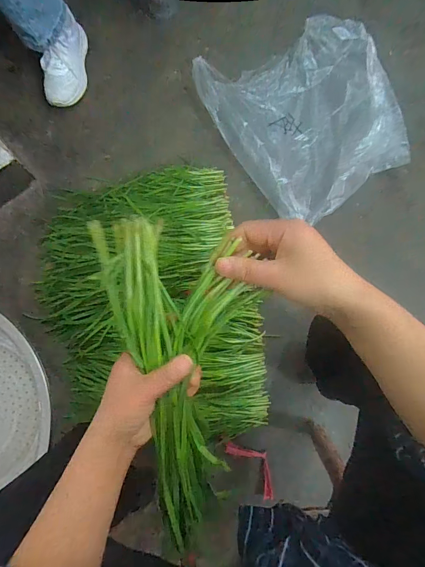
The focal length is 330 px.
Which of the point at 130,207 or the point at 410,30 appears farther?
the point at 410,30

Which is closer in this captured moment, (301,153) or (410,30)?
(301,153)

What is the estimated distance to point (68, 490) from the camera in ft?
0.921

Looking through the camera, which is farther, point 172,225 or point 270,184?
point 270,184

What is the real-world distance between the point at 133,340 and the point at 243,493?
2.093 feet

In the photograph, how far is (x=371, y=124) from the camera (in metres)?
0.829

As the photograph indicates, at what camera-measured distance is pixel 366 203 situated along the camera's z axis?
848 millimetres

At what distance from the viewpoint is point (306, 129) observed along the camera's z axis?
0.862 meters

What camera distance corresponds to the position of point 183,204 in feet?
2.460

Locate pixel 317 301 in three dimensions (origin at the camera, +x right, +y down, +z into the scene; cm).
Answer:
(8.6, 1.5, 26.8)

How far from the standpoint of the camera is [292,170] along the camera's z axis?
2.733ft

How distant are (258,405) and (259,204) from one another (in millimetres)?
486

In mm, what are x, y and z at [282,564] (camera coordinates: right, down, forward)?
(71, 283, 329)

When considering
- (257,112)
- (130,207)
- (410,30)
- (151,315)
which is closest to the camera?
(151,315)

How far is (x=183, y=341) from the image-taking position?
12.14 inches

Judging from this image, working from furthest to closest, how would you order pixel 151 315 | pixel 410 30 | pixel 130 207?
1. pixel 410 30
2. pixel 130 207
3. pixel 151 315

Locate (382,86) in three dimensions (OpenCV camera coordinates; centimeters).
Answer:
(43.4, -50.3, 83.4)

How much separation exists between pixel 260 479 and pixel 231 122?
0.866 metres

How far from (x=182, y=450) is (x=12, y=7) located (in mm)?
881

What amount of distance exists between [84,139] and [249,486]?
964mm

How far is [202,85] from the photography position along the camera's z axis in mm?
848

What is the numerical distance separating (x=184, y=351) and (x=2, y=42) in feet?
3.629

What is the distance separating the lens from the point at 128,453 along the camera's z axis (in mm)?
308
